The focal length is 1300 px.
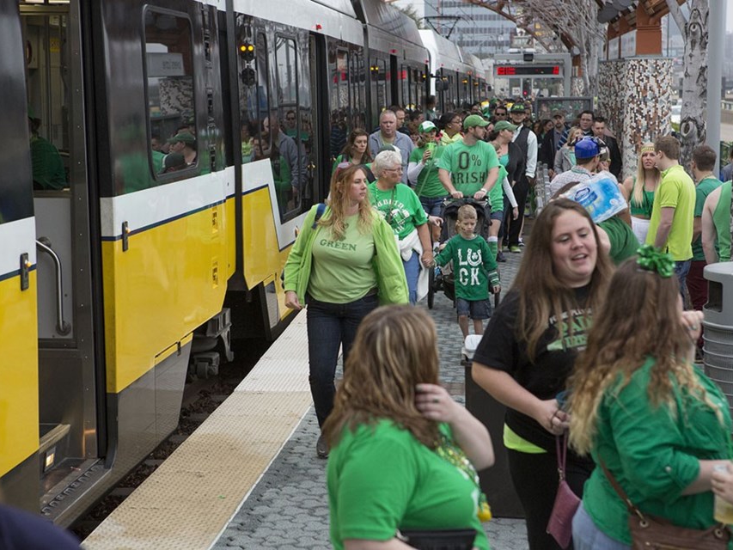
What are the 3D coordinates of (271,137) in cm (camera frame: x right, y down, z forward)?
(-79, -115, 1091)

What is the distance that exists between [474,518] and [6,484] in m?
2.59

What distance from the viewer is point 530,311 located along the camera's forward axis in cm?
435

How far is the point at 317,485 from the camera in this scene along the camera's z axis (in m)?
6.91

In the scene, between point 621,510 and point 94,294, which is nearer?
point 621,510

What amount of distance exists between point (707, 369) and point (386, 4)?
15.1 meters

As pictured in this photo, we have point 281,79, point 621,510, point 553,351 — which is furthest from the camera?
point 281,79

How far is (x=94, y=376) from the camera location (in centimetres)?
642

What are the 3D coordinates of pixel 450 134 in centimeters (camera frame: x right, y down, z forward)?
(115, -192, 1769)

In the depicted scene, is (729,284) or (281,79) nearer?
(729,284)

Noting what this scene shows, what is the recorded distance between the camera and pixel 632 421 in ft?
11.3

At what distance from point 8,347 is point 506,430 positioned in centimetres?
197

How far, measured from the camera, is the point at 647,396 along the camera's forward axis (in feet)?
11.2

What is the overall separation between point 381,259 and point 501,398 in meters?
2.73

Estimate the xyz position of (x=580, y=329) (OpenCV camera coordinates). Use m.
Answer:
(0.72, 0.18, 4.36)

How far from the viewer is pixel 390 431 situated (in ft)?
9.85

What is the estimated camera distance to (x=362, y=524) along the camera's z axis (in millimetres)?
2918

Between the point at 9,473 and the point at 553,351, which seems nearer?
the point at 553,351

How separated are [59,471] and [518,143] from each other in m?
12.5

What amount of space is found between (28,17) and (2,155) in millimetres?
2142

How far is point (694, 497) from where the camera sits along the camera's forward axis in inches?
137

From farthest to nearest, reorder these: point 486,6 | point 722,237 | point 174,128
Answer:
point 486,6 > point 722,237 > point 174,128

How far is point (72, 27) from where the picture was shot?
6.20 m
